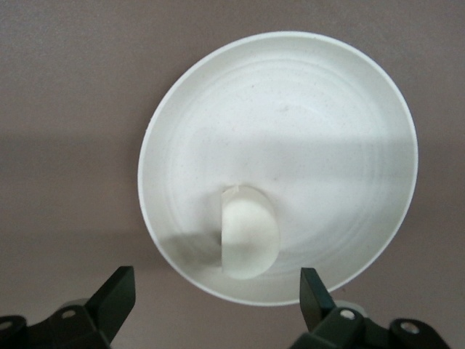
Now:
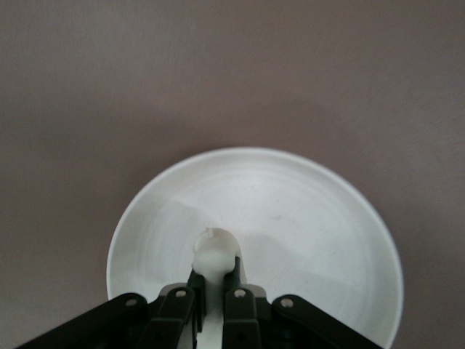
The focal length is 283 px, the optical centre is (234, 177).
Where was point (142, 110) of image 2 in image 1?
[112, 46]
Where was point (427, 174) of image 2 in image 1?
[404, 19]
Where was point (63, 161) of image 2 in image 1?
[48, 133]
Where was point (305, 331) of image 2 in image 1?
on the gripper
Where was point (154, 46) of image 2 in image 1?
out of view
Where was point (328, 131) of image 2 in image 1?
[305, 7]
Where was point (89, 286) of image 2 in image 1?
[126, 250]
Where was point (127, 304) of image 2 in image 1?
on the gripper
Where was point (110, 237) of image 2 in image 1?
[129, 193]
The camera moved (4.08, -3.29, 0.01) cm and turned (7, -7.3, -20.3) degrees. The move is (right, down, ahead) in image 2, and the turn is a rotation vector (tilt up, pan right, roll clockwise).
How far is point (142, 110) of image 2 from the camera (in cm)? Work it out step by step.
Same point in image 1: (112, 46)
Lens distortion: small
With the camera's turn undone = (112, 46) rotated by (-7, 7.3, 20.3) degrees = (199, 64)
Shift in x = 199 - 142 = 57 px
Pixels from centre = 199 - 234 = -35 px
Depth = (focal length * move right - pixels from centre * move ahead) / shift = (283 * 4.08 - (-35) * 0.01) / 57 = (1154.64 - (-0.35)) / 57 = 1154.99 / 57 = 20.3 cm
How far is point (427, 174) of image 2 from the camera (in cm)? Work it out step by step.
Same point in image 1: (404, 19)
Lens distortion: small
With the camera's turn undone = (404, 19) rotated by (-7, 7.3, 20.3) degrees = (489, 125)
Shift in x = 489 - 427 = 62 px
Pixels from centre = 489 - 234 = 255 px
Depth = (focal length * move right - pixels from centre * move ahead) / shift = (283 * 4.08 - 255 * 0.01) / 62 = (1154.64 - 2.55) / 62 = 1152.09 / 62 = 18.6 cm
